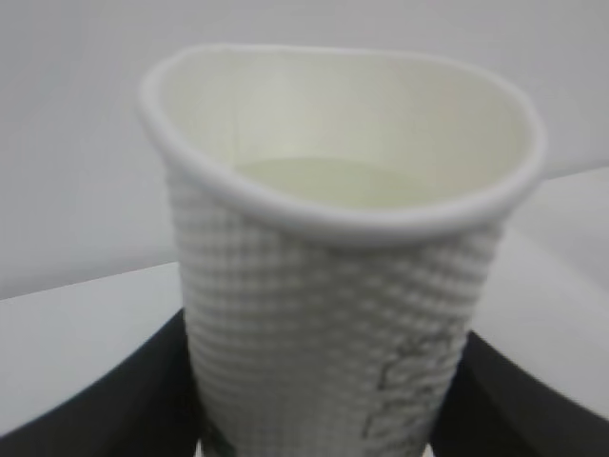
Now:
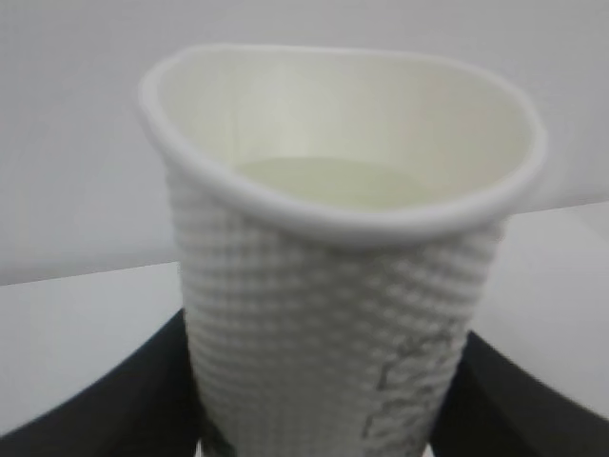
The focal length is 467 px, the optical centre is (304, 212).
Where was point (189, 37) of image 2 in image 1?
[80, 47]
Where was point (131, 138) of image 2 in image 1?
[27, 155]
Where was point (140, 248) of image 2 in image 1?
[50, 269]
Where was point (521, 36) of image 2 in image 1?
[419, 36]
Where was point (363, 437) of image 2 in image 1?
moved
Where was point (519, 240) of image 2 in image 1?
hidden
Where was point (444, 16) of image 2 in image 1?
[343, 19]
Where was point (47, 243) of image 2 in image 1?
out of view
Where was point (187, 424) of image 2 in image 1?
on the gripper
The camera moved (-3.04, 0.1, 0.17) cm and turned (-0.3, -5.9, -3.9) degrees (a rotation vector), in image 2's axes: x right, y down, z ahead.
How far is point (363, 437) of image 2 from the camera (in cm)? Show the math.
Same point in image 1: it moved, so can't triangulate
Depth by eye ≈ 7.8 cm
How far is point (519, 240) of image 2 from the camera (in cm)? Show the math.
Same point in image 1: hidden, so can't triangulate
Depth by eye ≈ 46.9 cm
